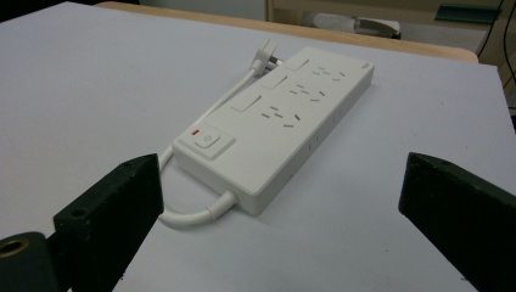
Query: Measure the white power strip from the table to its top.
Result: About 0.027 m.
